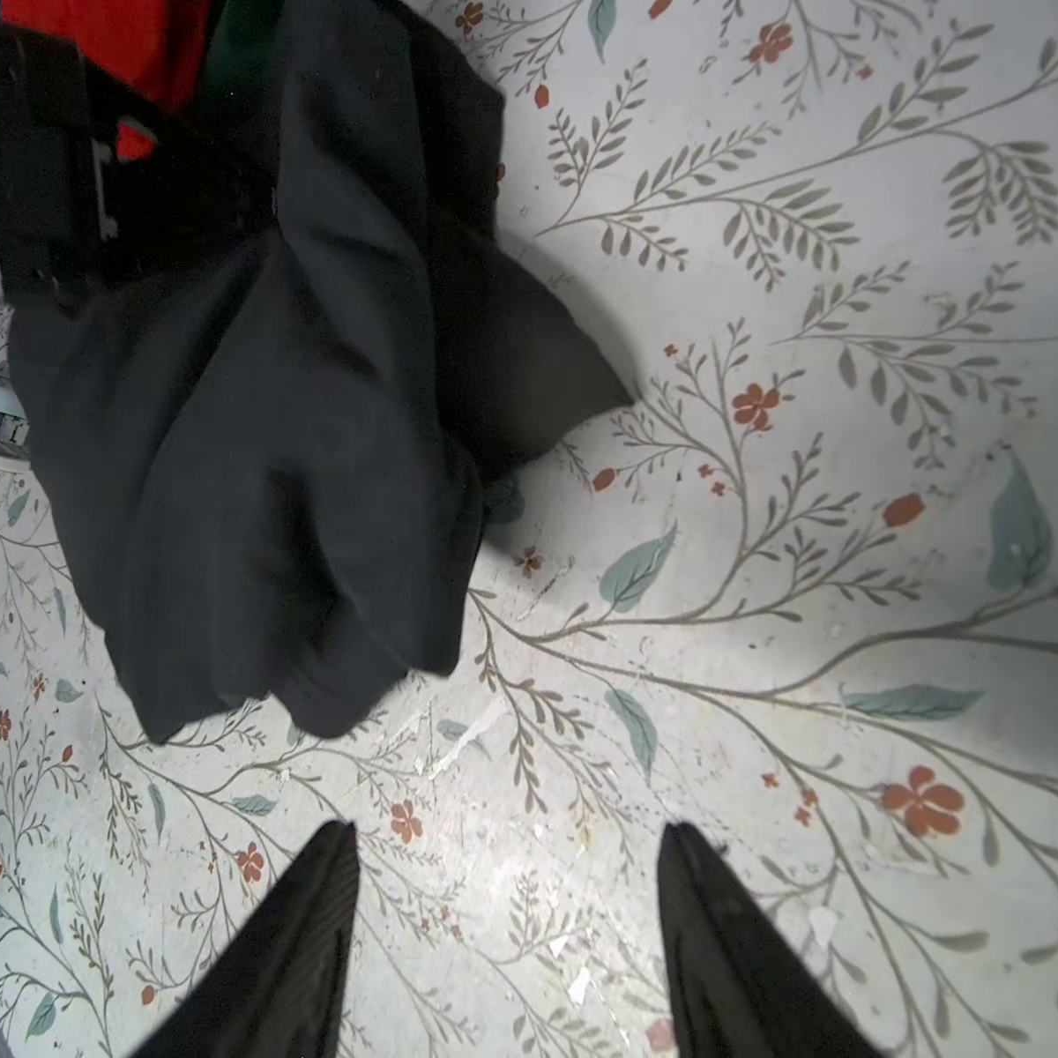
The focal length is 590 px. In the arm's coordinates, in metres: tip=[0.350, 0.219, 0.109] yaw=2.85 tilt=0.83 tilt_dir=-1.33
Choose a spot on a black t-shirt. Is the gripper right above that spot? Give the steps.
Black t-shirt: pixel (259, 413)
Going straight down, the gripper lands at: (663, 762)
Error right in the picture ≈ -0.112 m
Error up in the picture ≈ 0.104 m
Picture right, in the arm's axes = (cos(yaw), sin(yaw)) = (cos(2.85), sin(2.85)) = (-0.958, 0.287)
Picture up, in the arm's axes = (-sin(yaw), cos(yaw)) = (-0.287, -0.958)
Move = error right × picture right + error up × picture up = -0.112 × (-0.958, 0.287) + 0.104 × (-0.287, -0.958) = (0.077, -0.132) m
Target = tip + move = (0.350, 0.219) + (0.077, -0.132) = (0.427, 0.087) m
Length of the move = √(0.077² + (-0.132)²) = 0.153 m
Lined up (within 0.02 m)? 0.153 ≥ 0.02, so no
